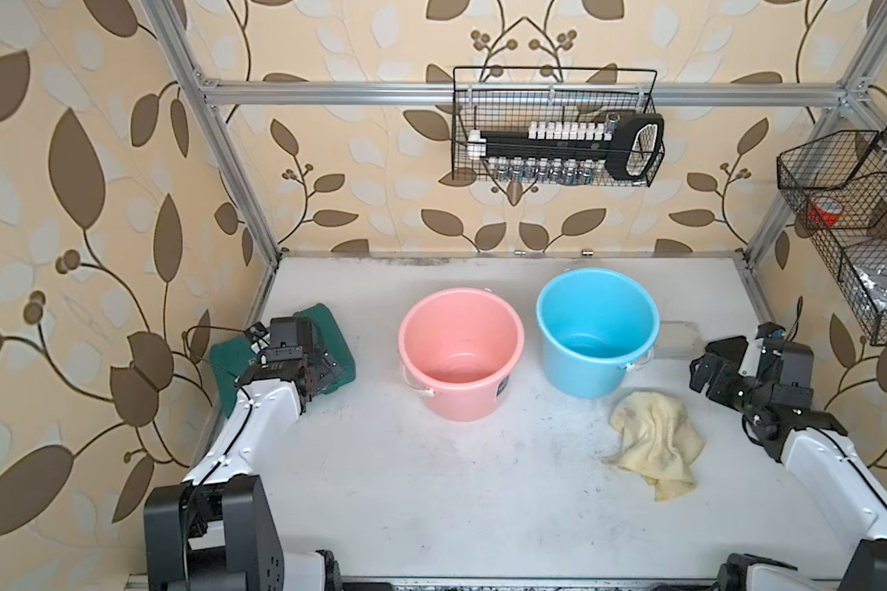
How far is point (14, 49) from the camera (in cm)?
59.8
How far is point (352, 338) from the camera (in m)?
1.086
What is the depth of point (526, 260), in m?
1.224
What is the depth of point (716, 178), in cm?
109.6
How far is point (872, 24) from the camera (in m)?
0.855
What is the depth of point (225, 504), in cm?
42.7
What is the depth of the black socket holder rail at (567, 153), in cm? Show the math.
True size ≈ 11.5 cm
Endpoints: (565, 121), (569, 185)
Apparent size = √((569 − 565)² + (185 − 121)²) = 64 px
Focal length ≈ 500 px
Depth = focal length × true size / apparent size = 500 × 11.5 / 64 = 89.8 cm
